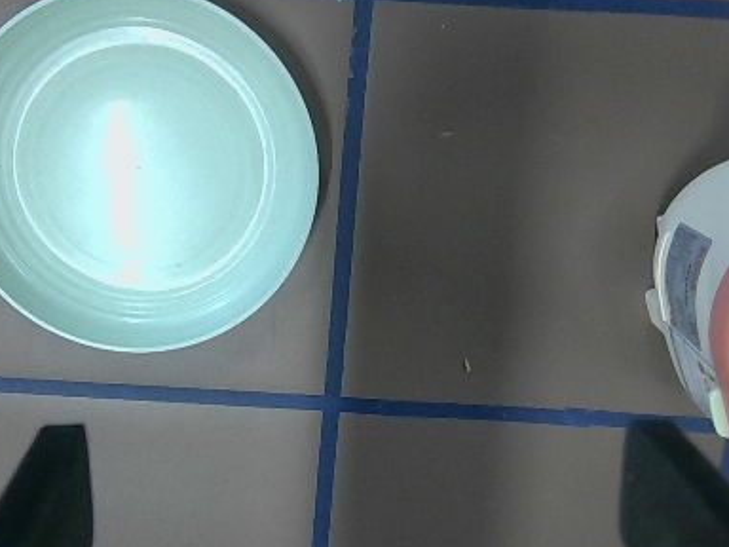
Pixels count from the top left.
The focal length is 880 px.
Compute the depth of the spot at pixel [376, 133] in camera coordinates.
~48.5 centimetres
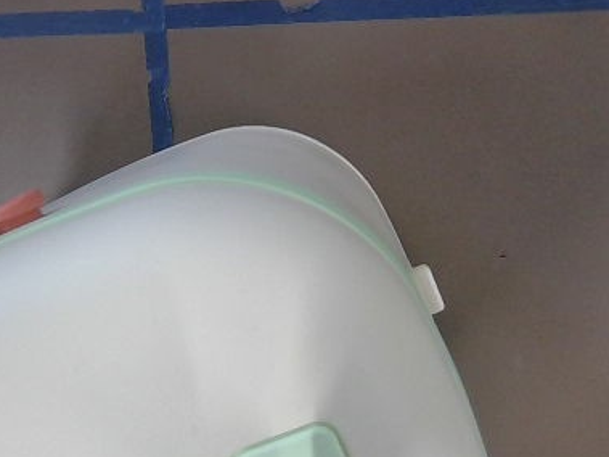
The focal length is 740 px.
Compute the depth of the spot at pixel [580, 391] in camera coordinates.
~35.5 centimetres
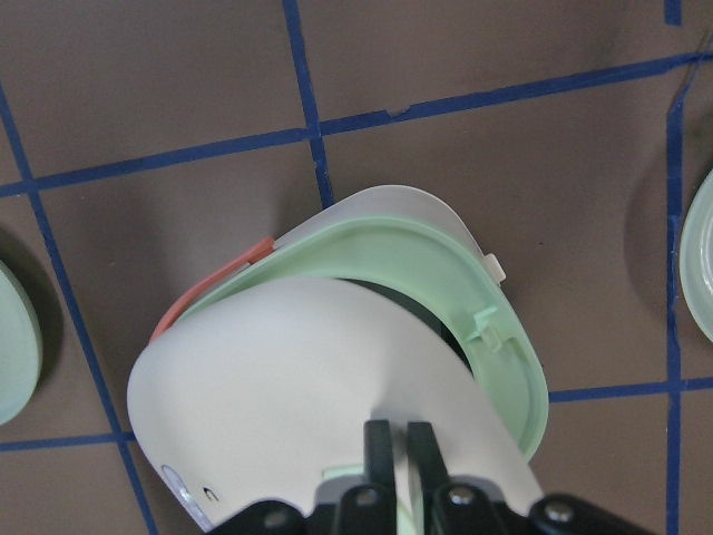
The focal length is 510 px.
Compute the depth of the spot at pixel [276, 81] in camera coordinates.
~36.7 centimetres
